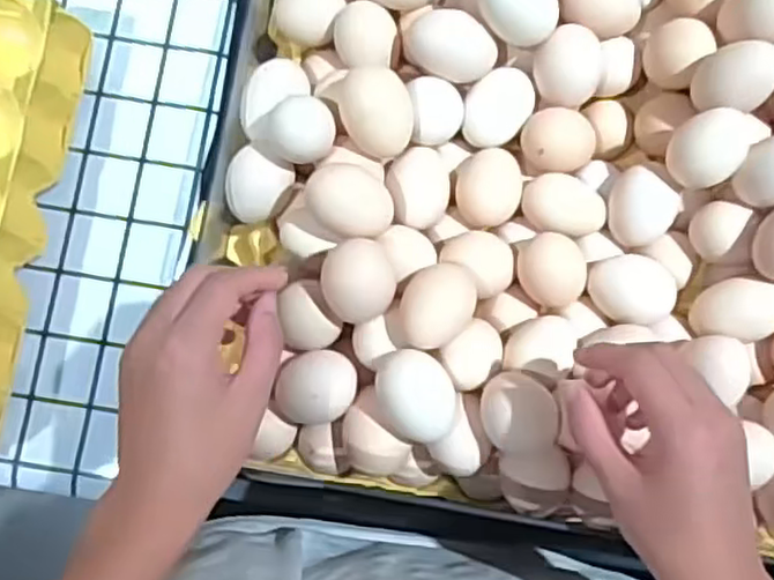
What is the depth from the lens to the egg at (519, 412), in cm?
45.1
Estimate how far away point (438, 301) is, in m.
0.45
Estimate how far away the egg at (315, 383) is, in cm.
47.4
